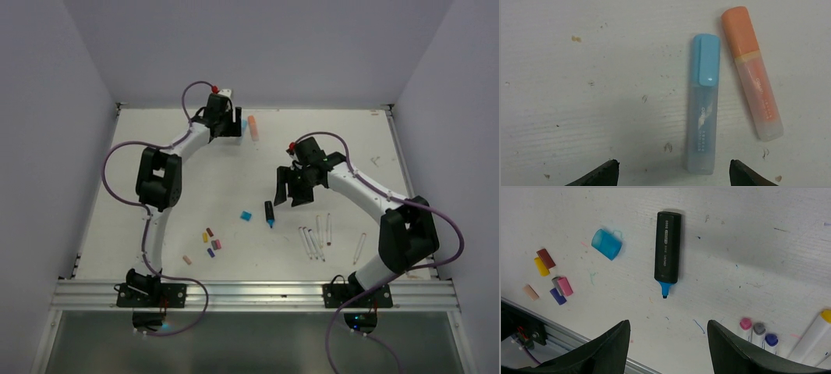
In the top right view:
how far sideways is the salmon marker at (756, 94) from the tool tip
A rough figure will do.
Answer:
right: 6 cm
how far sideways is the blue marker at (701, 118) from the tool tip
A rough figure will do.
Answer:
right: 2 cm
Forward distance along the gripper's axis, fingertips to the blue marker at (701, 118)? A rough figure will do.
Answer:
approximately 5 cm
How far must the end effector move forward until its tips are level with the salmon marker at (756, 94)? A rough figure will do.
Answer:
approximately 7 cm
